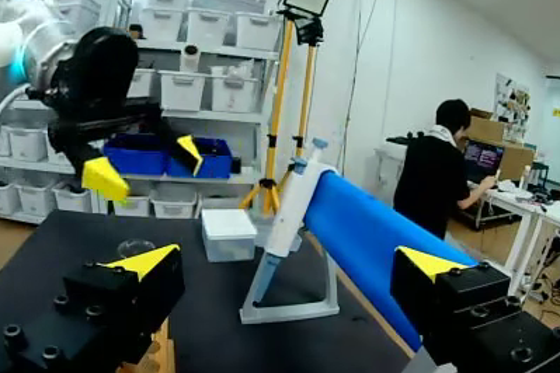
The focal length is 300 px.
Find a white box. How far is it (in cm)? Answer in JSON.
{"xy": [229, 232], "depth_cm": 57.9}
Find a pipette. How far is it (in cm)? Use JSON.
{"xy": [281, 229], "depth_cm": 32.9}
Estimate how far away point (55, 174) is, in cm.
179.8
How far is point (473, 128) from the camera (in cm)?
288.7
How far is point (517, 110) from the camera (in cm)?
359.2
